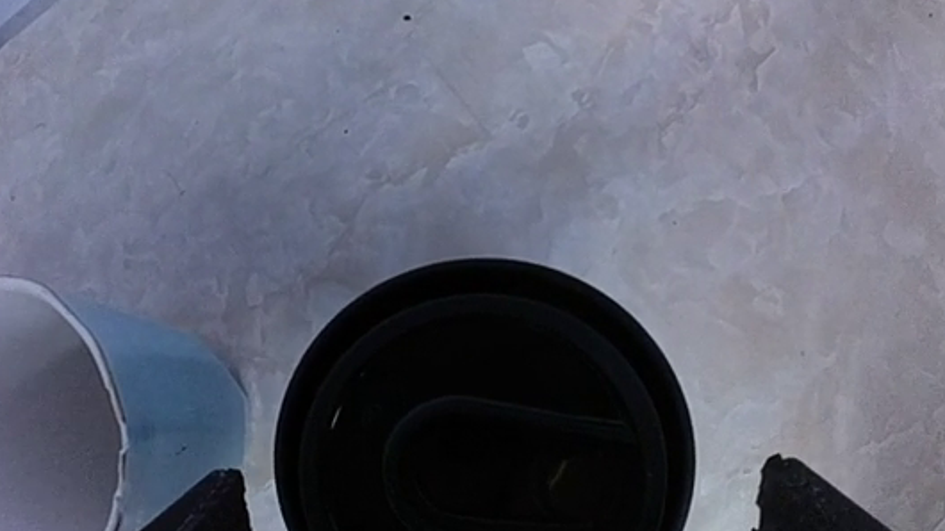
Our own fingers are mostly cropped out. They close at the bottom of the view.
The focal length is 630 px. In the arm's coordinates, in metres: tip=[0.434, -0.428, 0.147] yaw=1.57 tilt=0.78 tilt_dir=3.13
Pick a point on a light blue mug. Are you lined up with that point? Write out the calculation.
Light blue mug: at (75, 416)
Where the gripper would land if lowered straight down: (502, 492)
Gap right in the picture ~ -0.148 m
Gap up in the picture ~ 0.003 m
Picture right, in the arm's axes = (cos(yaw), sin(yaw)) = (cos(1.57), sin(1.57)) = (0.001, 1.000)
Picture up, in the arm's axes = (-sin(yaw), cos(yaw)) = (-1.000, 0.001)
Move = gap right * picture right + gap up * picture up = -0.148 * (0.001, 1.000) + 0.003 * (-1.000, 0.001) = (-0.003, -0.148) m
New position = tip + move = (0.434, -0.428) + (-0.003, -0.148) = (0.431, -0.576) m
Length of the move = sqrt((-0.003)**2 + (-0.148)**2) = 0.148 m
Lined up (within 0.02 m)? 0.148 >= 0.02, so no
